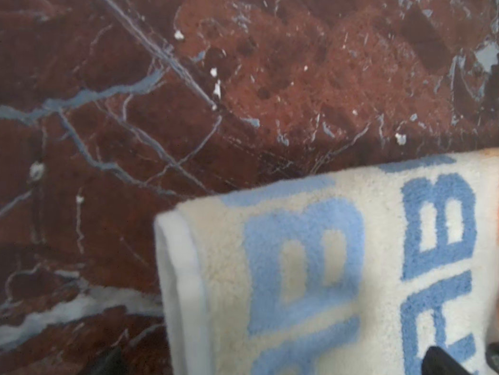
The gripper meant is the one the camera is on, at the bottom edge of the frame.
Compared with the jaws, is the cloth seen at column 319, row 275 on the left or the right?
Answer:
Right
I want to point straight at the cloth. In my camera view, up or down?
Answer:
Up
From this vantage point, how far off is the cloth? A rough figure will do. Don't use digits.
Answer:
Four inches
